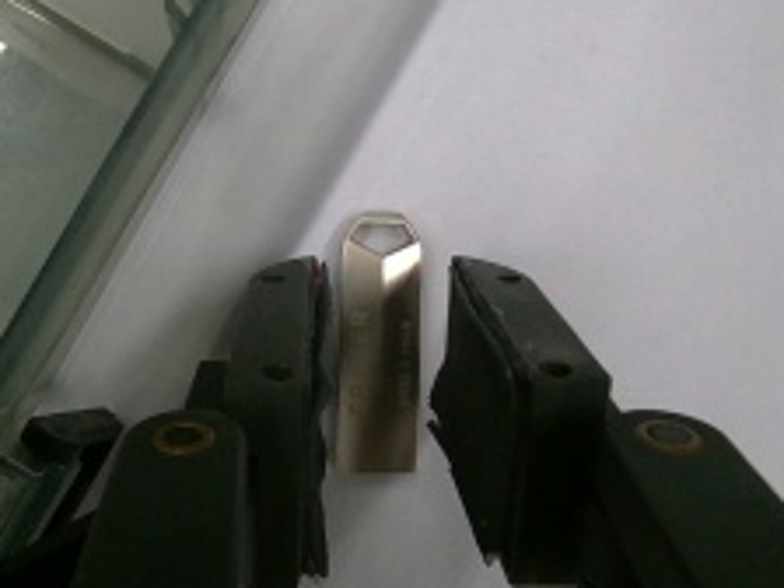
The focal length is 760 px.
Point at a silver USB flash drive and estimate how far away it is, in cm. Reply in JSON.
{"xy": [383, 348], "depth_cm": 10.5}
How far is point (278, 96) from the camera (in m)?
0.114
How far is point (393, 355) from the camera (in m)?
0.105
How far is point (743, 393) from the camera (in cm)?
12.4
